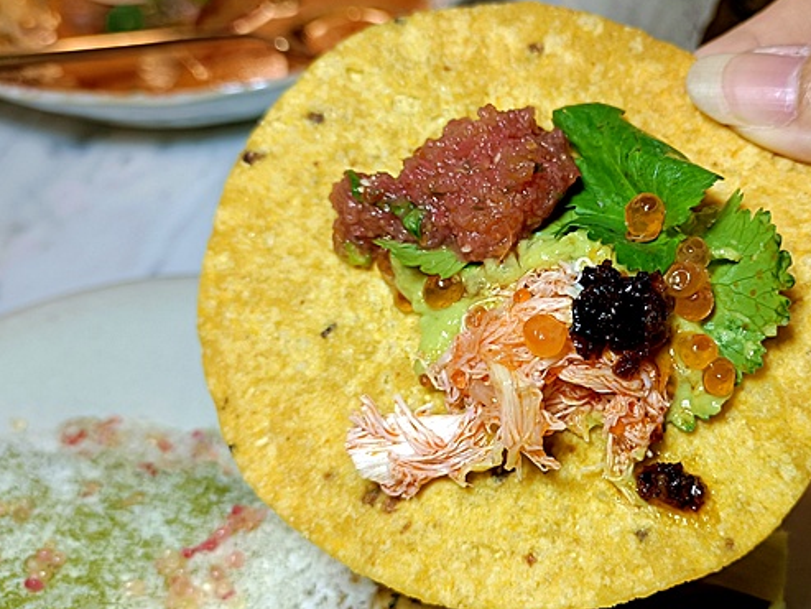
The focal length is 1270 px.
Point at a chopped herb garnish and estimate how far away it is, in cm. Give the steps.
Location: (625, 180)
Opposite edges: (576, 106), (675, 257)
Size in pixels = sqrt((675 - 576)^2 + (257 - 106)^2) = 181 px
Real size: about 3.2 cm
Depth = focal length * real size / size in pixels = 1270 * 3.2 / 181 = 22.5 cm
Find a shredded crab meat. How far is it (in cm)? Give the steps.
Location: (509, 400)
Opposite edges: (347, 446), (650, 361)
Size in pixels = sqrt((650 - 347)^2 + (446 - 361)^2) = 315 px
Real size: about 5.4 cm
Depth = focal length * real size / size in pixels = 1270 * 5.4 / 315 = 21.8 cm
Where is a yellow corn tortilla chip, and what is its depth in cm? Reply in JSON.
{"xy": [367, 344], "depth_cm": 23.8}
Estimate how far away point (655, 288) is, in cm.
21.4
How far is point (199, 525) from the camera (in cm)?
28.6
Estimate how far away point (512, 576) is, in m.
0.216
